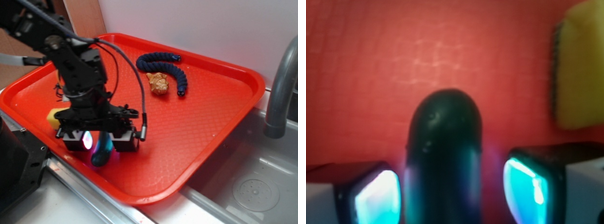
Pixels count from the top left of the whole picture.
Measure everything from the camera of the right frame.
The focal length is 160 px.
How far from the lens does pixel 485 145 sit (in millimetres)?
89

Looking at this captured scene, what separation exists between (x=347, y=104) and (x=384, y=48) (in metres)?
0.04

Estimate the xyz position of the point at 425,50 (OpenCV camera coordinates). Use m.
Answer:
(-0.017, -0.035, 0.090)

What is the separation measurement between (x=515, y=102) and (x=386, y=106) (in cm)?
7.3

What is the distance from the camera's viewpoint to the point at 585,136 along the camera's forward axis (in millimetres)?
92

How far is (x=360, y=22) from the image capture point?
0.292 feet

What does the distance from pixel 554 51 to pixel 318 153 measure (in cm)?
15.2

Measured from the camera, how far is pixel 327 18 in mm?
88

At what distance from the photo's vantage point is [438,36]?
0.09 metres

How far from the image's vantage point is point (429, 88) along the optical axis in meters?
0.09

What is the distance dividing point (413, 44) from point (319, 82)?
0.197ft

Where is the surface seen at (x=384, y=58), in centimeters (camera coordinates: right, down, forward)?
(-4.0, -3.0, 8.9)

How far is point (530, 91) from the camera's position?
0.302 ft

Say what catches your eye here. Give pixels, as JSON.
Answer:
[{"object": "sponge", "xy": [584, 68]}, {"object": "pickle", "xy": [444, 156]}]

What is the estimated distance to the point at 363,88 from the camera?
0.09 metres
